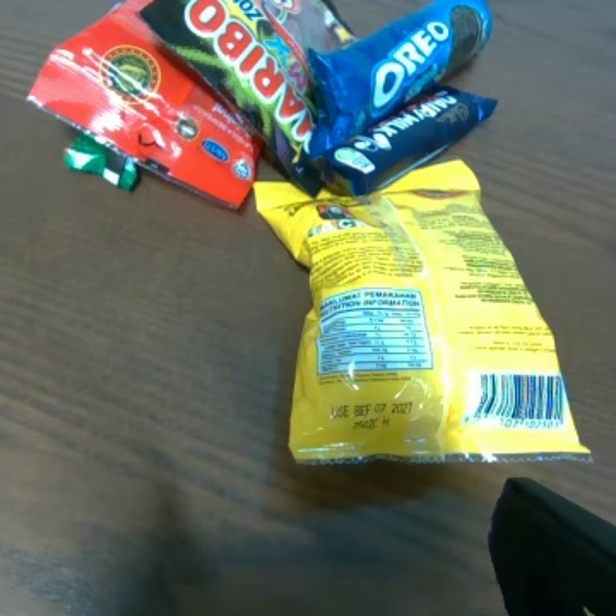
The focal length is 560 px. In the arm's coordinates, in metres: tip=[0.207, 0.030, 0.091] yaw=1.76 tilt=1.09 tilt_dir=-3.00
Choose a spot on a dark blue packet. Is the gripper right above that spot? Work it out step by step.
Dark blue packet: at (413, 136)
Where the gripper would land: (198, 600)
Error right in the picture ≈ 0.100 m
Error up in the picture ≈ 0.216 m
Picture right, in the arm's axes = (cos(yaw), sin(yaw)) = (cos(1.76), sin(1.76)) = (-0.188, 0.982)
Picture up, in the arm's axes = (-sin(yaw), cos(yaw)) = (-0.982, -0.188)
Move = error right * picture right + error up * picture up = 0.100 * (-0.188, 0.982) + 0.216 * (-0.982, -0.188) = (-0.231, 0.058) m
Goal = tip + move = (0.207, 0.030) + (-0.231, 0.058) = (-0.024, 0.088) m
Length of the move = sqrt((-0.231)^2 + 0.058^2) = 0.238 m
Lined up (within 0.02 m)? 0.238 >= 0.02, so no
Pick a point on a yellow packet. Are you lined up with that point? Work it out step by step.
Yellow packet: at (428, 384)
Where the gripper would land: (198, 600)
Error right in the picture ≈ 0.074 m
Error up in the picture ≈ 0.063 m
Picture right, in the arm's axes = (cos(yaw), sin(yaw)) = (cos(1.76), sin(1.76)) = (-0.188, 0.982)
Picture up, in the arm's axes = (-sin(yaw), cos(yaw)) = (-0.982, -0.188)
Move = error right * picture right + error up * picture up = 0.074 * (-0.188, 0.982) + 0.063 * (-0.982, -0.188) = (-0.076, 0.061) m
Goal = tip + move = (0.207, 0.030) + (-0.076, 0.061) = (0.131, 0.091) m
Length of the move = sqrt((-0.076)^2 + 0.061^2) = 0.097 m
Lined up (within 0.02 m)? 0.097 >= 0.02, so no
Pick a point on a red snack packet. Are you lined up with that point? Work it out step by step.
Red snack packet: at (113, 86)
Where the gripper would land: (198, 600)
Error right in the picture ≈ -0.053 m
Error up in the picture ≈ 0.211 m
Picture right, in the arm's axes = (cos(yaw), sin(yaw)) = (cos(1.76), sin(1.76)) = (-0.188, 0.982)
Picture up, in the arm's axes = (-sin(yaw), cos(yaw)) = (-0.982, -0.188)
Move = error right * picture right + error up * picture up = -0.053 * (-0.188, 0.982) + 0.211 * (-0.982, -0.188) = (-0.197, -0.092) m
Goal = tip + move = (0.207, 0.030) + (-0.197, -0.092) = (0.010, -0.062) m
Length of the move = sqrt((-0.197)^2 + (-0.092)^2) = 0.217 m
Lined up (within 0.02 m)? 0.217 >= 0.02, so no
